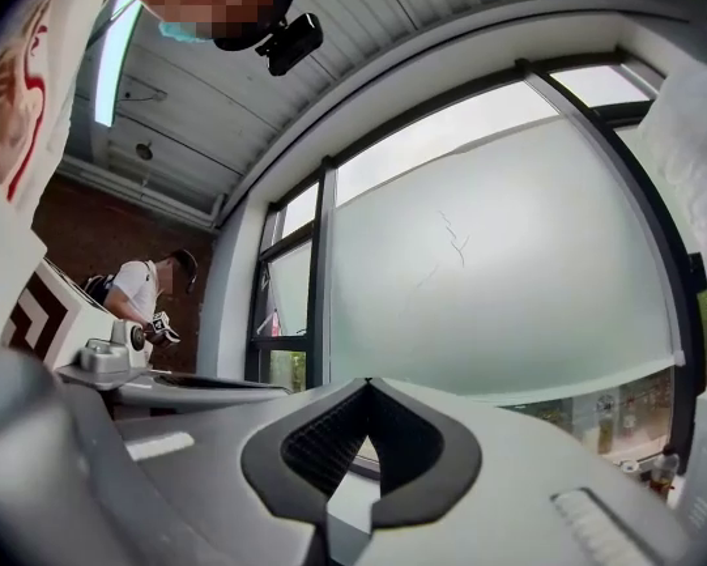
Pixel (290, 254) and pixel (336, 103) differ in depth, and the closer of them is pixel (336, 103).
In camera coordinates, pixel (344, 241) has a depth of 1.2 meters.
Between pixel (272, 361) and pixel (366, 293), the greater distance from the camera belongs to pixel (272, 361).
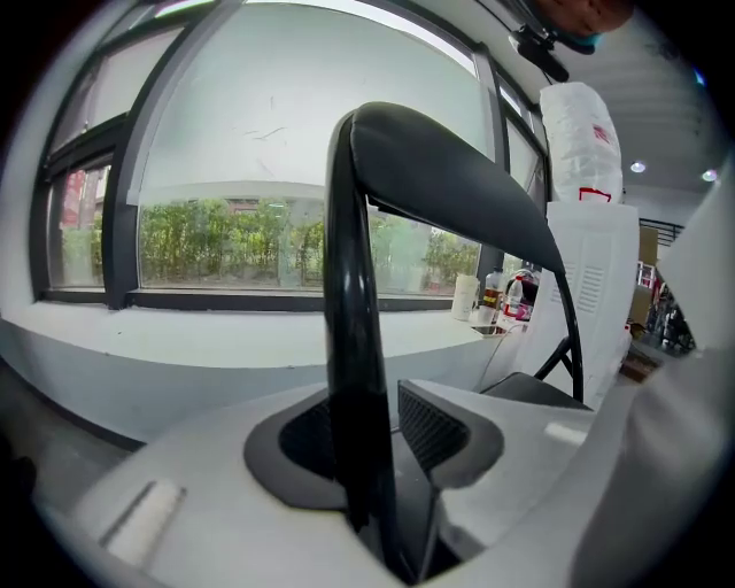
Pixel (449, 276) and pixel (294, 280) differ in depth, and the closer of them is pixel (294, 280).
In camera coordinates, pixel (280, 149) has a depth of 0.4 meters.
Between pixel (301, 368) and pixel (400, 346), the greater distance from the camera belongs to pixel (400, 346).
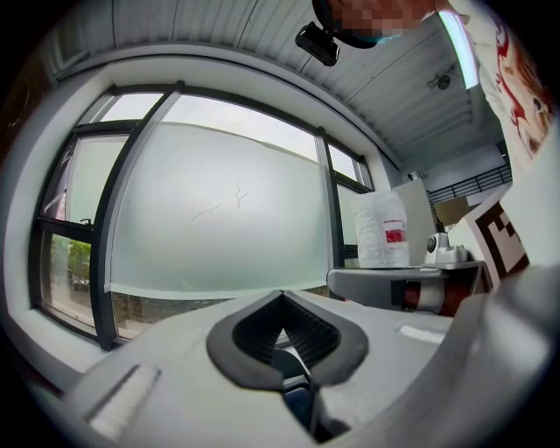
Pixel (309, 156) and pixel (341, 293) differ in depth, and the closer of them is pixel (341, 293).
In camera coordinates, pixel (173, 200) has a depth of 0.6 meters.
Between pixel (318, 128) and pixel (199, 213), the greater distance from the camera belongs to pixel (318, 128).
